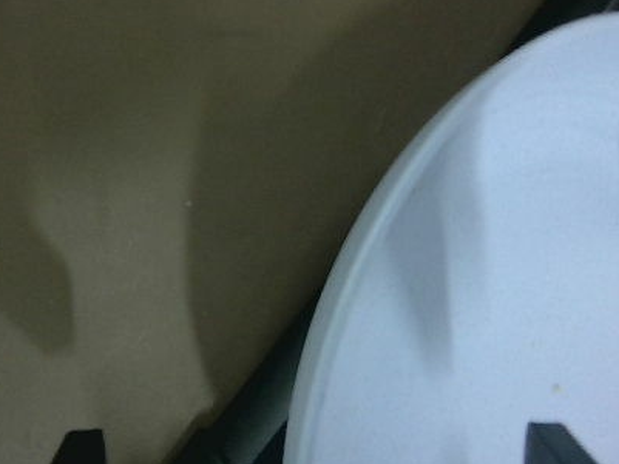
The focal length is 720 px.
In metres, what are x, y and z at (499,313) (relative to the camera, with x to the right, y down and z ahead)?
(0.050, 0.022, 0.197)

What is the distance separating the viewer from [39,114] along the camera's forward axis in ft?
0.511

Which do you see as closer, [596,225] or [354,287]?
[354,287]

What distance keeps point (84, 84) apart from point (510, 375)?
0.137 meters

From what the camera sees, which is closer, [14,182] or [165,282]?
[14,182]

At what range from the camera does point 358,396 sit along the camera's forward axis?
0.565 feet

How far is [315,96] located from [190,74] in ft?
0.112

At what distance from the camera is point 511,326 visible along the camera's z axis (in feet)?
0.659

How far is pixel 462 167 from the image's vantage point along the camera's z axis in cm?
17.1

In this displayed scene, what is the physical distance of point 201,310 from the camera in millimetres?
189

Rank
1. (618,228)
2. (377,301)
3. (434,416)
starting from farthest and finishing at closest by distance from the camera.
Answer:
(618,228) > (434,416) > (377,301)

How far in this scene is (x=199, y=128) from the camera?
0.569 ft

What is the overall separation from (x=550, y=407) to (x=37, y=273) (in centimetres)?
14.8

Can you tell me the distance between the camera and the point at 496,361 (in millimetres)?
201

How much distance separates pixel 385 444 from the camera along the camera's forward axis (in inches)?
7.19

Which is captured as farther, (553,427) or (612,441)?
(612,441)

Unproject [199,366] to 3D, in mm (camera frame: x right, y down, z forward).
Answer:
(-30, 36, 194)

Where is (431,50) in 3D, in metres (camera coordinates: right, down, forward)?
(0.033, -0.050, 0.195)

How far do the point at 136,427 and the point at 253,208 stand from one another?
67mm

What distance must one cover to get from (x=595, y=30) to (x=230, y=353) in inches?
4.78

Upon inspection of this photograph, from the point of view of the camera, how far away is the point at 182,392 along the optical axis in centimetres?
19.5

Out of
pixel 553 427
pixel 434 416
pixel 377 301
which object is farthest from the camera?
pixel 434 416

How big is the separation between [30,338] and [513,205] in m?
0.126
